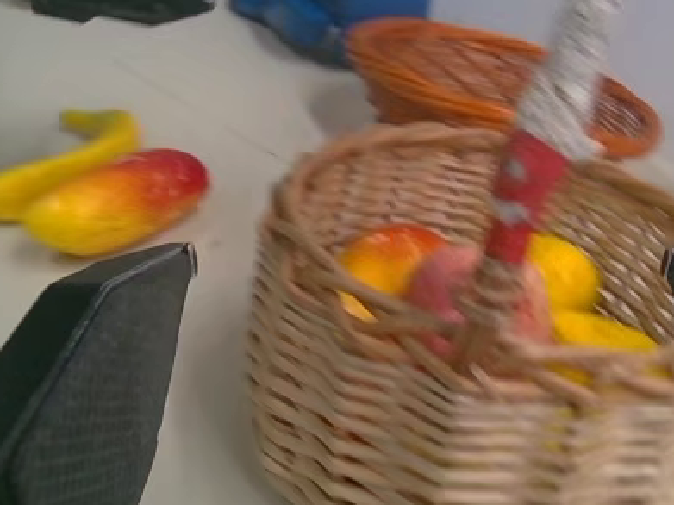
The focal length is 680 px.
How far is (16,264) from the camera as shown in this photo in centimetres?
36.0

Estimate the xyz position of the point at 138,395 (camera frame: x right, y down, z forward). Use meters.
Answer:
(-0.023, 0.017, 0.082)

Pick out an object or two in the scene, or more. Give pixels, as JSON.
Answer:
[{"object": "basket", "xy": [476, 478]}]

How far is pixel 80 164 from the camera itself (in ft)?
1.315

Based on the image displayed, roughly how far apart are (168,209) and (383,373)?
0.736 feet

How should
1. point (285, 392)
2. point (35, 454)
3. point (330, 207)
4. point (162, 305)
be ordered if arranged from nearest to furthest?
point (35, 454)
point (162, 305)
point (285, 392)
point (330, 207)

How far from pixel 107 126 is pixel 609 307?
0.342m

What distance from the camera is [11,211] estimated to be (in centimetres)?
38.2

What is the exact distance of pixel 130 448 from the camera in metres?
0.079

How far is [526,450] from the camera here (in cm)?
20.1

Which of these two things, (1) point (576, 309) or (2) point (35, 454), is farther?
(1) point (576, 309)

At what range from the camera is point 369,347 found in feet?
0.643

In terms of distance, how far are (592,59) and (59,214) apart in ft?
0.891

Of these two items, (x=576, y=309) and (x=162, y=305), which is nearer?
(x=162, y=305)

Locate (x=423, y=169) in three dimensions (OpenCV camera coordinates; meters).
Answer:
(0.046, -0.044, 0.359)

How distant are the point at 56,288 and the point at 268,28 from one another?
0.805 metres

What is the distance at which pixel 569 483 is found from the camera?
0.205 m

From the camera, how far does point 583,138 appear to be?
169mm
